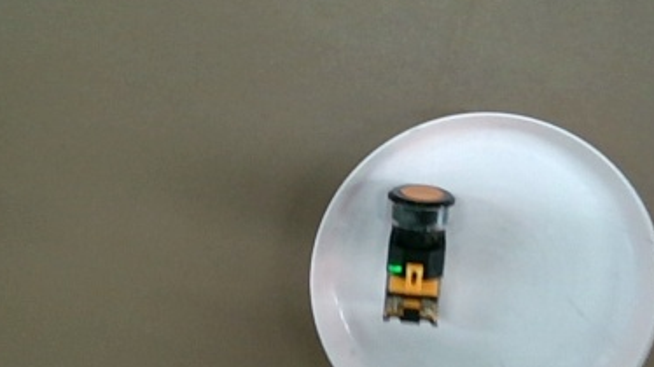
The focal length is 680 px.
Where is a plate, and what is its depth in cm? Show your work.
Pixel: (551, 283)
Edge pixels: (320, 338), (651, 225)
Span in pixels = √((651 - 320)² + (338 - 225)²) = 350 px
Real span ≈ 18.3 cm
Depth = focal length · real span / span in pixels = 680 · 18.3 / 350 = 35.6 cm
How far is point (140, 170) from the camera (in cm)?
38.1
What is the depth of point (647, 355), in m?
0.353
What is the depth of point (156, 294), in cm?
38.8
